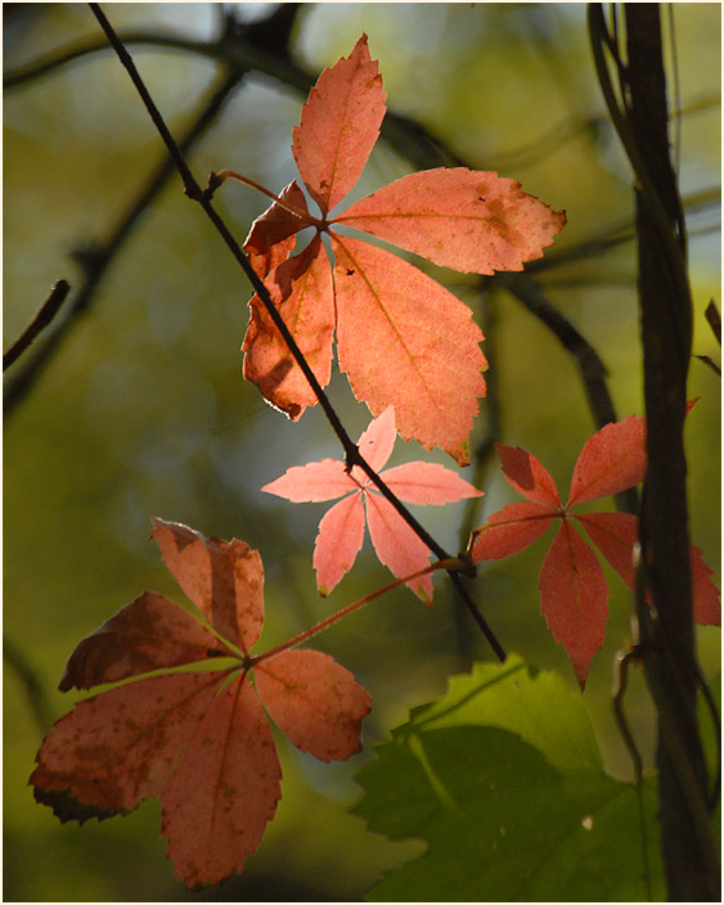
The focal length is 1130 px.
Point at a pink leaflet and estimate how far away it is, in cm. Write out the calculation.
Pixel: (407, 346)
Edge pixels: (334, 235), (468, 459)
Span in pixels = √((468 − 334)² + (459 − 235)²) = 261 px
True span ≈ 7.5 cm
Distance from the camera = focal length × true span ÷ span in pixels = 1130 × 7.5 ÷ 261 = 32.5 cm
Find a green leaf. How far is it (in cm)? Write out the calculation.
Pixel: (509, 798)
Edge pixels: (378, 750), (656, 852)
Span in pixels = √((656 − 378)² + (852 − 750)²) = 296 px
True span ≈ 8.1 cm
Distance from the camera = focal length × true span ÷ span in pixels = 1130 × 8.1 ÷ 296 = 30.9 cm
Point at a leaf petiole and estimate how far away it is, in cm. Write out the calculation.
Pixel: (355, 606)
Edge pixels: (244, 662), (463, 559)
Span in pixels = √((463 − 244)² + (662 − 559)²) = 242 px
True span ≈ 6.5 cm
Distance from the camera = focal length × true span ÷ span in pixels = 1130 × 6.5 ÷ 242 = 30.4 cm
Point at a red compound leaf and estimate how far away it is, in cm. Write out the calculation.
Pixel: (194, 712)
Edge pixels: (125, 813), (259, 558)
Span in pixels = √((259 − 125)² + (813 − 558)²) = 288 px
True span ≈ 7.9 cm
Distance from the camera = focal length × true span ÷ span in pixels = 1130 × 7.9 ÷ 288 = 31.0 cm
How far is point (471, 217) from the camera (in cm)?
31.6
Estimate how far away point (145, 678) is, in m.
0.31
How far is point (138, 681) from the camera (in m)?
0.31
